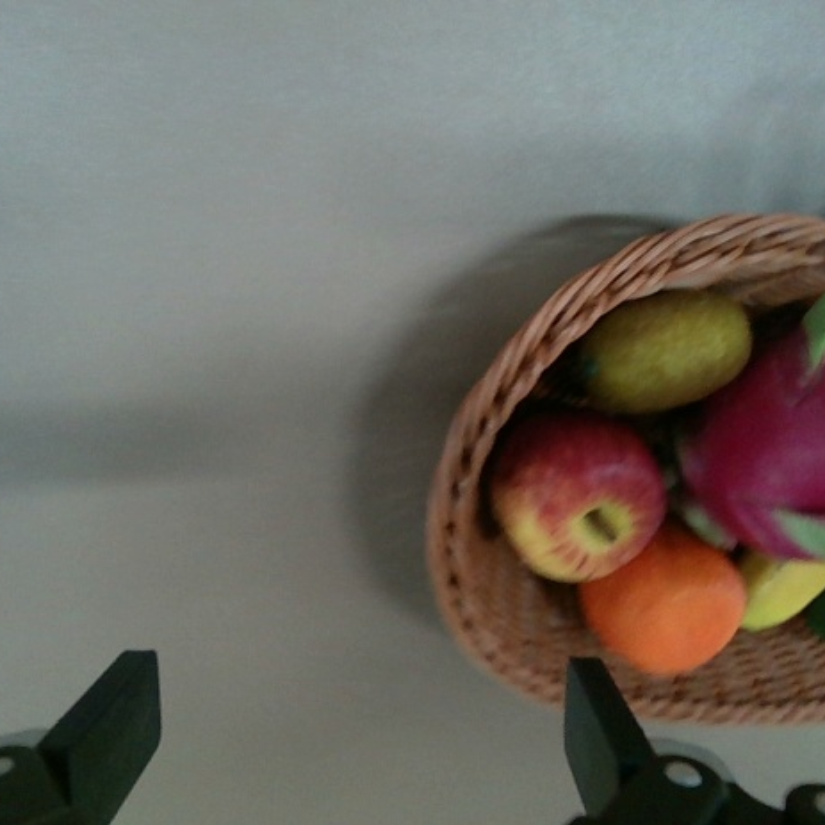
(1) Does the left side of the frame lie nearer to the apple than the right side does?
Solution: No.
(2) If this photo were cut into a left photo and a right photo, which one, left or right, would the apple mostly be missing from?
Solution: Left.
(3) If you slide a sheet of paper down over the printed photo from its top edge, which of the yellow-green fruit at (669,348) or the apple gets hidden first?
Solution: The yellow-green fruit.
